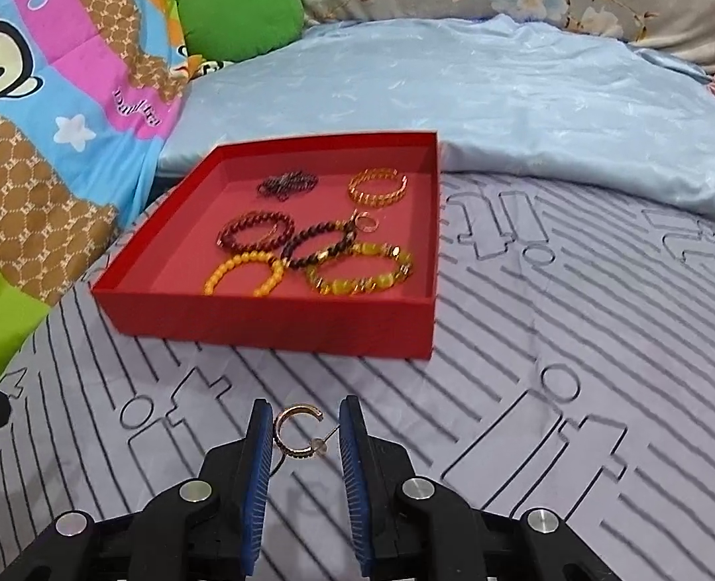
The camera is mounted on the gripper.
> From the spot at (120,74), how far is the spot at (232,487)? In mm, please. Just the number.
688
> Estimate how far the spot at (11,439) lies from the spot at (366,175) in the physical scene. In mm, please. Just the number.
403
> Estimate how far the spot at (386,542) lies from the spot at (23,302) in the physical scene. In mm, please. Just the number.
444
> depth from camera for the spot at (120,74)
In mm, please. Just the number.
517
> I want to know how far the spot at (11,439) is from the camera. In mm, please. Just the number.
213
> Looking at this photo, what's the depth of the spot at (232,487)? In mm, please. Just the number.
76
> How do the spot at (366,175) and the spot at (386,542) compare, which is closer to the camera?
spot at (386,542)
